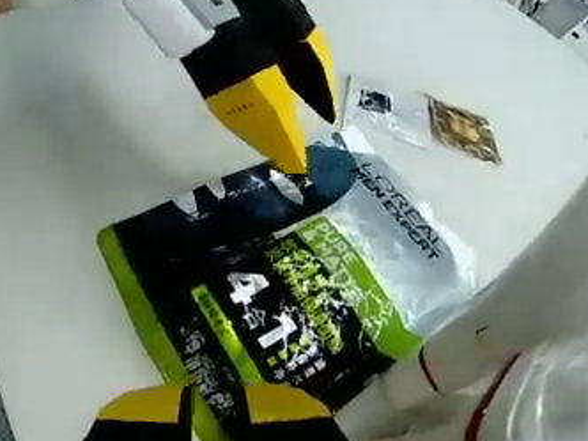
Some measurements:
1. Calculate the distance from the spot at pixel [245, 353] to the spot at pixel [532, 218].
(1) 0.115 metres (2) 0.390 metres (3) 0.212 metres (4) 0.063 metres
(3) 0.212 metres
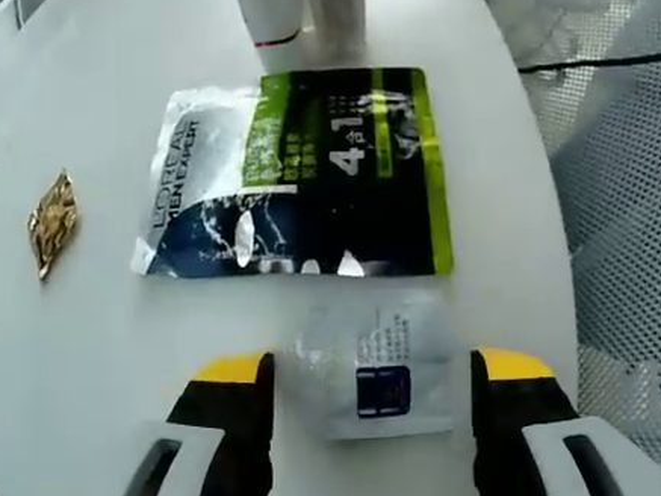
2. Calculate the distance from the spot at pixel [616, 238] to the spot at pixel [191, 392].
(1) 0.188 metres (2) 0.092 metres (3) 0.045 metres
(1) 0.188 metres
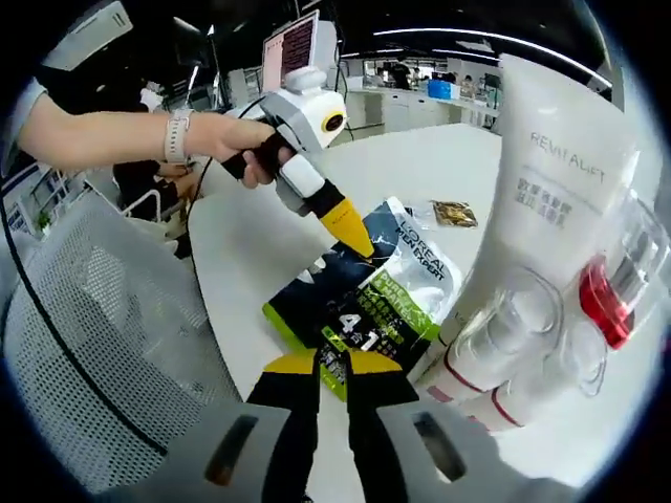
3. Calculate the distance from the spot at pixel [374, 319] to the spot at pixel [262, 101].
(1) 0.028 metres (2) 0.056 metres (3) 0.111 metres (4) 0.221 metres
(4) 0.221 metres
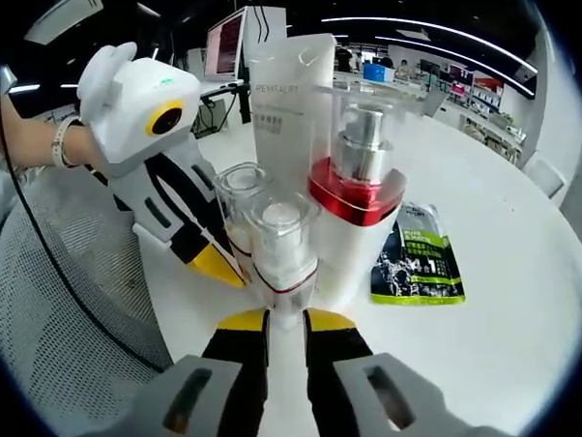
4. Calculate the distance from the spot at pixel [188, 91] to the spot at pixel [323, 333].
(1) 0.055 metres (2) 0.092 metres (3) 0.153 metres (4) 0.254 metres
(3) 0.153 metres
